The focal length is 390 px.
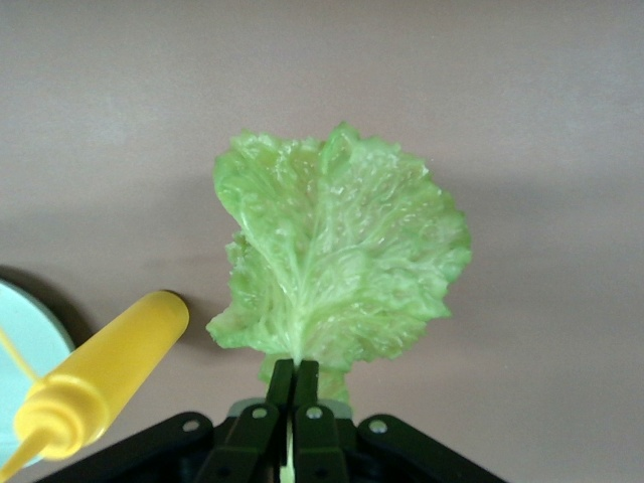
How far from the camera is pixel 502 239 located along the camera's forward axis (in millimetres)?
329

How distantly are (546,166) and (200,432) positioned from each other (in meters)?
0.320

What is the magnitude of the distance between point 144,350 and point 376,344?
0.597 ft

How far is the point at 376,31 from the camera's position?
29.4 cm

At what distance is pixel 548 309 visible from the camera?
1.122 ft

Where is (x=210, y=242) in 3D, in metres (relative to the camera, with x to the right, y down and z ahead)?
(-0.097, -0.001, 0.333)

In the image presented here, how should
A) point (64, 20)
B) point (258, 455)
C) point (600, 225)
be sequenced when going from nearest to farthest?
point (258, 455) → point (64, 20) → point (600, 225)

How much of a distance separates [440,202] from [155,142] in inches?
9.86

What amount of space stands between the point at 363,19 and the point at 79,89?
9.05 inches

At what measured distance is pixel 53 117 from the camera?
31.3 cm

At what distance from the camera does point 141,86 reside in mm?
306

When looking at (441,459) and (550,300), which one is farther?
(550,300)

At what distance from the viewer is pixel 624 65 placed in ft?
0.973

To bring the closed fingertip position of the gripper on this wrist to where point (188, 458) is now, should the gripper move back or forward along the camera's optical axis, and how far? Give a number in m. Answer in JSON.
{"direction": "back", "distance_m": 0.060}

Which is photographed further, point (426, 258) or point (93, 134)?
point (93, 134)

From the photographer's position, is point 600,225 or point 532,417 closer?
point 600,225

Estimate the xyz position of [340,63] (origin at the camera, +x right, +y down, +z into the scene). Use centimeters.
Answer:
(1.2, -13.9, 30.0)

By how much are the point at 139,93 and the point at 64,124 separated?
6.8 cm

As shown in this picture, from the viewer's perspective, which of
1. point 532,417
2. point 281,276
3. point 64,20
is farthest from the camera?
point 532,417

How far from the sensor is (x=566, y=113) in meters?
0.305

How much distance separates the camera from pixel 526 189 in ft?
1.045

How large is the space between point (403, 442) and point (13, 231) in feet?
1.238

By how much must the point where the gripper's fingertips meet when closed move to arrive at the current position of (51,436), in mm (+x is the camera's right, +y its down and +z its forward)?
(-132, 41, 38)

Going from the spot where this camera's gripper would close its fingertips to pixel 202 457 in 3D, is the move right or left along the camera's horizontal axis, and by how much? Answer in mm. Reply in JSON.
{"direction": "left", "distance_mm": 23}

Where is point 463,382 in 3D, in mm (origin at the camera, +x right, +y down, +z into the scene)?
(129, 130, 360)

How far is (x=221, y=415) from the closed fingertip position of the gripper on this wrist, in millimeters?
250

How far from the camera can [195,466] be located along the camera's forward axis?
10.6cm
